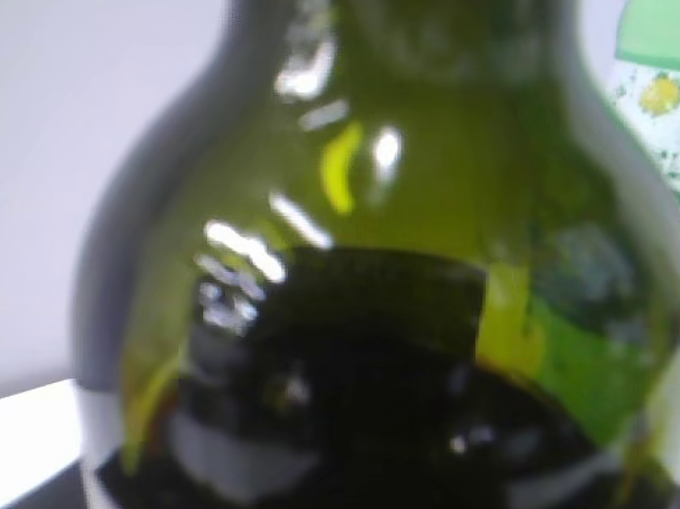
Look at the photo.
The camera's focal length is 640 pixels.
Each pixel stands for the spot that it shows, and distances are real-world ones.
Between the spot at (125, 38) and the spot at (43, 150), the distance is 52 mm.
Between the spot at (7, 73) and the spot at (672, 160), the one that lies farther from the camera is the spot at (7, 73).
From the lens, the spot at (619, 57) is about 156 mm away.
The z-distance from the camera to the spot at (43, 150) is 245 mm.
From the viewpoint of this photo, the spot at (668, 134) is 142 mm away.
